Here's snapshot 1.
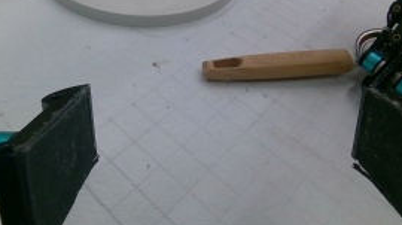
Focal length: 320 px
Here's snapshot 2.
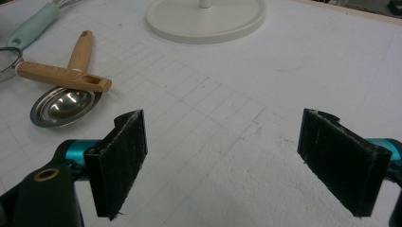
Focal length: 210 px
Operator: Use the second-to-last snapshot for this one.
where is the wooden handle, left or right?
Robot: right
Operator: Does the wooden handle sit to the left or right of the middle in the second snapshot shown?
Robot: left
